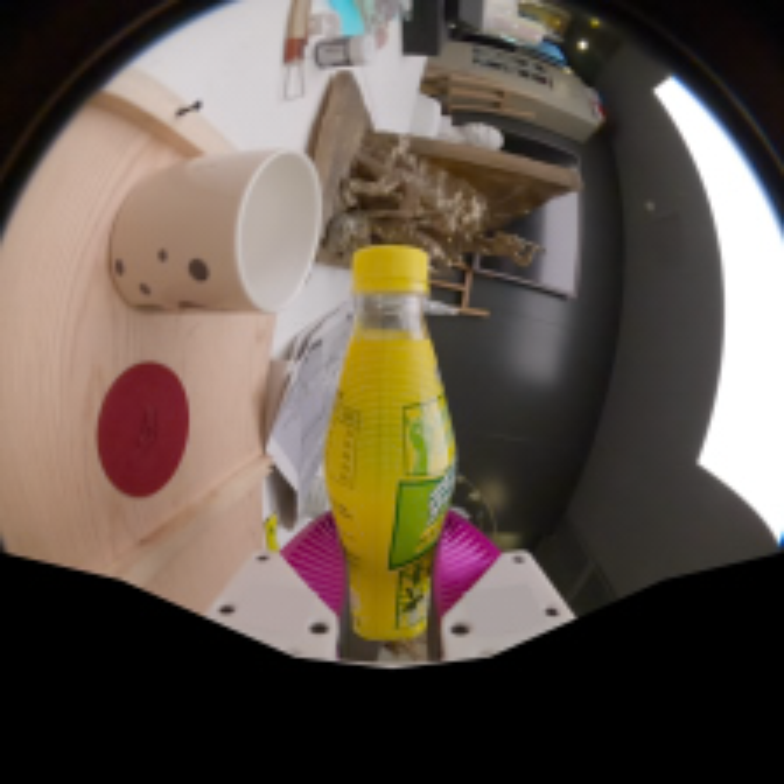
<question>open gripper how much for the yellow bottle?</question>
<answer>4.5 centimeters.</answer>
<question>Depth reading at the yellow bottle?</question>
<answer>9.9 centimeters.</answer>
